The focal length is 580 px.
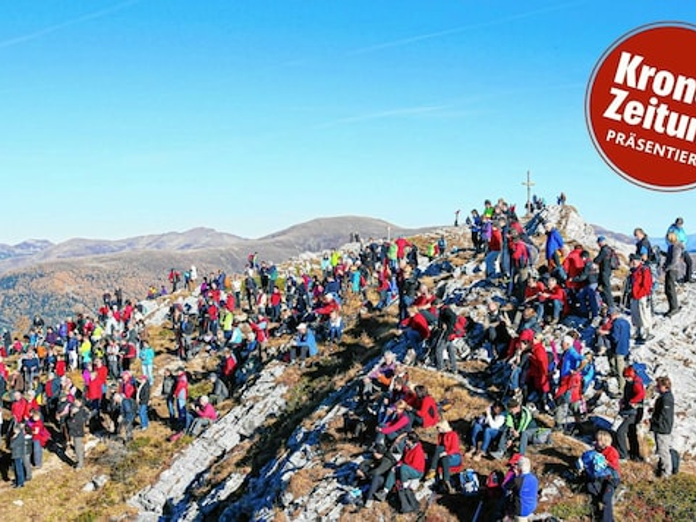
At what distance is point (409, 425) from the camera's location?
1672 centimetres

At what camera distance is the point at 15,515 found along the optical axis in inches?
820

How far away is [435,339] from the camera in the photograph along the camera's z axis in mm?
22014

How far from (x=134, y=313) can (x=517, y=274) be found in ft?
94.4

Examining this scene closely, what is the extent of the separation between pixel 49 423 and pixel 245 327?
15252 millimetres

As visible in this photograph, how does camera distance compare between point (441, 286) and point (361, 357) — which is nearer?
point (361, 357)

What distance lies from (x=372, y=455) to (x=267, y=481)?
430 cm

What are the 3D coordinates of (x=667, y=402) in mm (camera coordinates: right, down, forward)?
(7853, 3490, 14720)

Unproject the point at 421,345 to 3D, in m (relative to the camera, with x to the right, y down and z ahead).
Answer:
(2.99, 3.47, 23.99)

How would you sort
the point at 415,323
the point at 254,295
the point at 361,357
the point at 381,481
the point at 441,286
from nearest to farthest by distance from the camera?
the point at 381,481 → the point at 415,323 → the point at 361,357 → the point at 441,286 → the point at 254,295

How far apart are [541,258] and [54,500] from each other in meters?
27.5

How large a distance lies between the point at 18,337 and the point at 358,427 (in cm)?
3747

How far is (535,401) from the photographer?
735 inches

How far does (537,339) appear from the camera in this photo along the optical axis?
62.1ft

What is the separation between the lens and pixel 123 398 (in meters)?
25.4

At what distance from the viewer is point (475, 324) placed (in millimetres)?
24988

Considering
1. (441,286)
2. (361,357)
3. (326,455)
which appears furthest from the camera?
(441,286)

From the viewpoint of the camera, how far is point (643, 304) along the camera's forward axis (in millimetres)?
21365

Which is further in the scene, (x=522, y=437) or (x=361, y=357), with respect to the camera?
(x=361, y=357)

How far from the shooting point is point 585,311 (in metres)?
23.0

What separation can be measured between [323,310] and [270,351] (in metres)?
4.23

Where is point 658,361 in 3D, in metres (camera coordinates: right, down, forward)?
(10.68, 3.47, 20.57)

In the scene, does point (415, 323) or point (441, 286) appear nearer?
point (415, 323)
